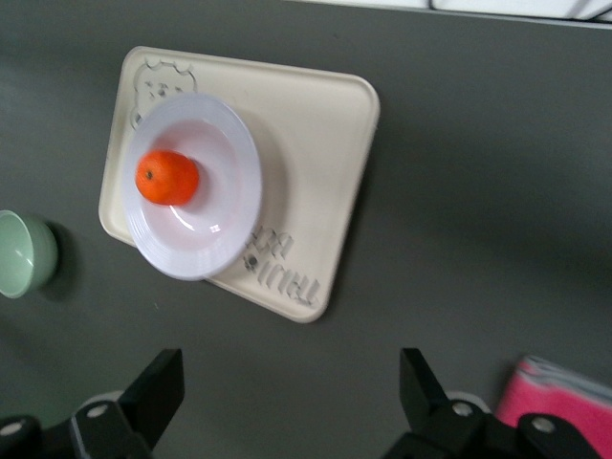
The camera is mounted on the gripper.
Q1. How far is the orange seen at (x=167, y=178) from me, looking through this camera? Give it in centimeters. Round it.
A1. Approximately 43 cm

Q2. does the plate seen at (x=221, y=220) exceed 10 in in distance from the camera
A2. Yes

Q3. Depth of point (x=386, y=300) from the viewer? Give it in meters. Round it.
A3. Approximately 0.38 m

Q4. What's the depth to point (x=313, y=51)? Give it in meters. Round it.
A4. Approximately 0.41 m

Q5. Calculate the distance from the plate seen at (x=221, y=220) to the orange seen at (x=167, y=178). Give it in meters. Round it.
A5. Approximately 0.08 m

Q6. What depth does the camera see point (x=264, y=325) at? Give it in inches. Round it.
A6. Approximately 18 in

